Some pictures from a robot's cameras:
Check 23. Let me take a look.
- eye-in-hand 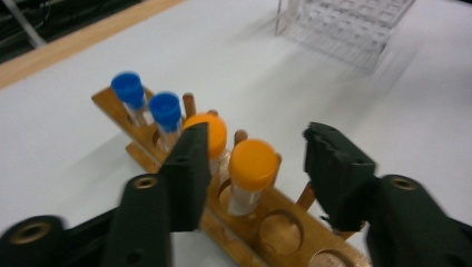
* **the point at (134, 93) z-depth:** 5.5 inches
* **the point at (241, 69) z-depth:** 13.1 inches
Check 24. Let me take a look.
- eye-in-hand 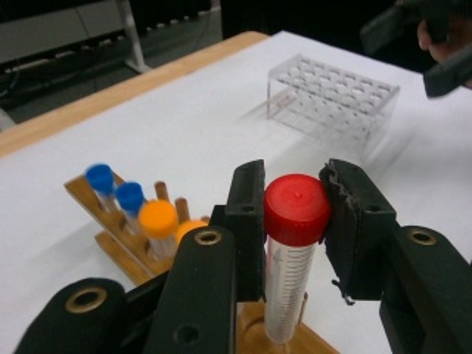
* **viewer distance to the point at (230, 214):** 3.0 inches
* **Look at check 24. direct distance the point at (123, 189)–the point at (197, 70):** 18.8 inches
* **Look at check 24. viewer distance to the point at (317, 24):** 46.2 inches
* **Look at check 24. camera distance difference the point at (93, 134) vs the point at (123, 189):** 10.0 inches
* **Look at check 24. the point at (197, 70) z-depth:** 25.0 inches
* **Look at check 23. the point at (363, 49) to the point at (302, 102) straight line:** 4.4 inches
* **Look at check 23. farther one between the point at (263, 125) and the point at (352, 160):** the point at (263, 125)
